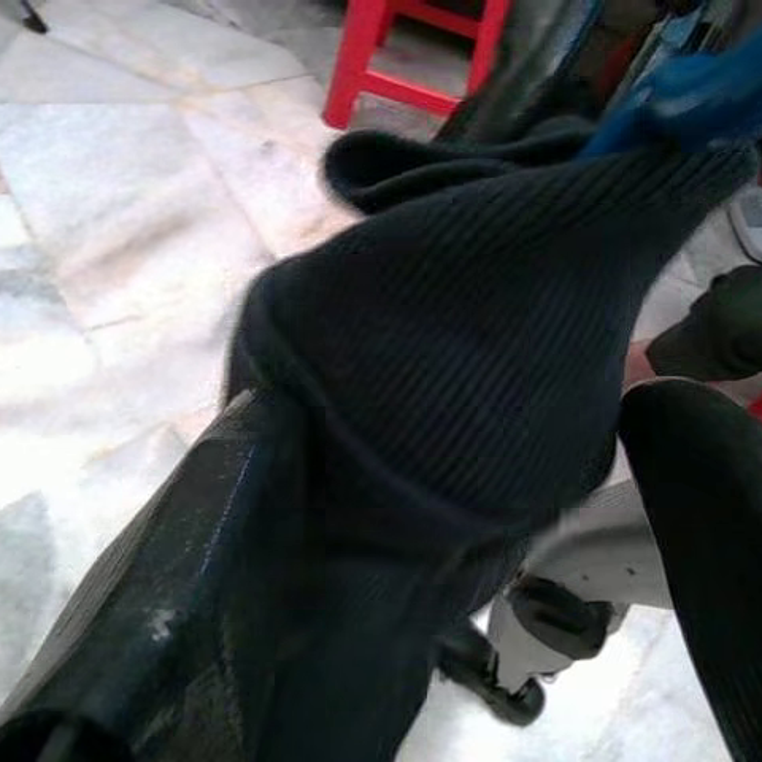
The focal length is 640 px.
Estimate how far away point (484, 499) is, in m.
0.090
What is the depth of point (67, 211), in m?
1.003
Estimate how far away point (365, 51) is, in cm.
114.6
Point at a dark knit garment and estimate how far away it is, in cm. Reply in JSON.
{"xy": [453, 334], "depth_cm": 8.1}
